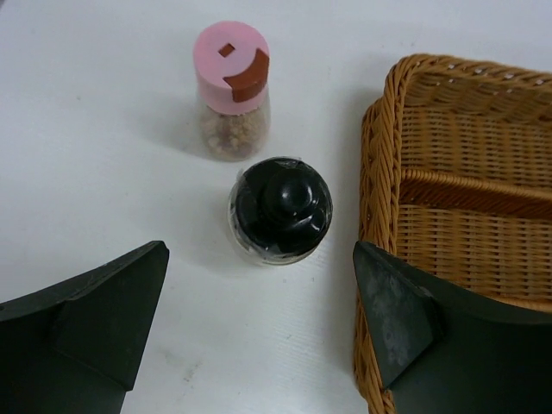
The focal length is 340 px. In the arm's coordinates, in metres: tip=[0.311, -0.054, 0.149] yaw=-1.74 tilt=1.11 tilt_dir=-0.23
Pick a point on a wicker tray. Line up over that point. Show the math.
Wicker tray: at (481, 167)
Where the gripper would land: (251, 257)
Error right in the image ~ 0.221 m
Error up in the image ~ 0.094 m
Image right, in the arm's axes = (cos(yaw), sin(yaw)) = (cos(-1.74), sin(-1.74)) = (-0.168, -0.986)
Image up, in the arm's axes = (-sin(yaw), cos(yaw)) = (0.986, -0.168)
Move = error right * image right + error up * image up = 0.221 * (-0.168, -0.986) + 0.094 * (0.986, -0.168) = (0.056, -0.234) m
Goal = tip + move = (0.311, -0.054) + (0.056, -0.234) = (0.367, -0.288) m
Length of the move = sqrt(0.056**2 + (-0.234)**2) = 0.241 m
Lined up already (within 0.02 m)? 0.241 >= 0.02, so no
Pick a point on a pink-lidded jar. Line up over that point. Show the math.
Pink-lidded jar: at (230, 51)
Where the gripper would land: (251, 257)
Error right in the image ~ -0.016 m
Error up in the image ~ 0.122 m
Image right, in the arm's axes = (cos(yaw), sin(yaw)) = (cos(-1.74), sin(-1.74)) = (-0.168, -0.986)
Image up, in the arm's axes = (-sin(yaw), cos(yaw)) = (0.986, -0.168)
Move = error right * image right + error up * image up = -0.016 * (-0.168, -0.986) + 0.122 * (0.986, -0.168) = (0.123, -0.005) m
Goal = tip + move = (0.311, -0.054) + (0.123, -0.005) = (0.434, -0.059) m
Length of the move = sqrt(0.123**2 + (-0.005)**2) = 0.123 m
Lined up already (within 0.02 m)? 0.123 >= 0.02, so no
